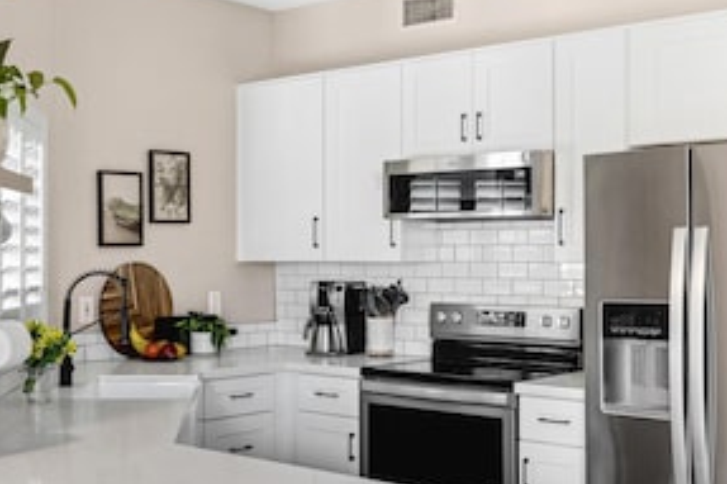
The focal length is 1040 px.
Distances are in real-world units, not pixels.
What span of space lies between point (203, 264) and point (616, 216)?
2.24m

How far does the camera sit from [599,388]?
3.74m

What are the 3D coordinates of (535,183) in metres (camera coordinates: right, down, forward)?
(0.69, -0.23, 4.29)

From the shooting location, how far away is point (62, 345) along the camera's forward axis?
3.34m

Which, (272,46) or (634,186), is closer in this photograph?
(634,186)

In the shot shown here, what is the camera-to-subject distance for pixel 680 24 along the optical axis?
398 centimetres

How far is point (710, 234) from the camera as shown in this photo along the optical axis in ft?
11.4

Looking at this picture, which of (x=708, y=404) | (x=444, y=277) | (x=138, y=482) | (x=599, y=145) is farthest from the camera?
(x=444, y=277)

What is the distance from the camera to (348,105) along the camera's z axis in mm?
4952

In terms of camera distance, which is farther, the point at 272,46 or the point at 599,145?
the point at 272,46

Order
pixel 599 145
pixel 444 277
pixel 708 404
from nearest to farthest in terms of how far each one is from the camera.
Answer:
1. pixel 708 404
2. pixel 599 145
3. pixel 444 277

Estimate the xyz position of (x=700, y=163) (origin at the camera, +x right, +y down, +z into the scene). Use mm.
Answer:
(1089, -254, 3499)

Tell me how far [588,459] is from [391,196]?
1.52 metres

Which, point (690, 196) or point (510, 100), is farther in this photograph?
point (510, 100)

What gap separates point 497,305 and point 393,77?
1141 mm

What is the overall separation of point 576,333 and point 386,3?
6.15 feet

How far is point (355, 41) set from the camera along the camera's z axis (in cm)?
530

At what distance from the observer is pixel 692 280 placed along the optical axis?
347 cm

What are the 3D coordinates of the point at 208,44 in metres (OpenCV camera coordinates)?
(-0.79, -1.01, 5.28)

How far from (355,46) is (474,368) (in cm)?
179

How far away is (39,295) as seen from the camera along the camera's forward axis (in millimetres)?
4155

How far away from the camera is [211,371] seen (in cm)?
437

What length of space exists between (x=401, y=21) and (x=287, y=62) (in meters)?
0.77
